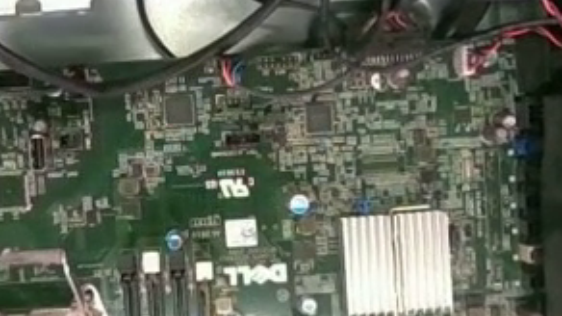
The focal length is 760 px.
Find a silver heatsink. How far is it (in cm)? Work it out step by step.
Location: (395, 255)
Edge pixels: (342, 268), (450, 260)
Size in the image = √((450 − 342)² + (268 − 260)²) = 108 px
Real size ≈ 4.4 cm
Depth = focal length × real size / size in the image = 760 × 4.4 / 108 = 31.0 cm
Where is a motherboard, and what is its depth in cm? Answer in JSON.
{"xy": [203, 212], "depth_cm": 32.2}
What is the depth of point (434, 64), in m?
0.321
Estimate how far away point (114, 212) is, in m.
0.322
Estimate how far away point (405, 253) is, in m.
0.314
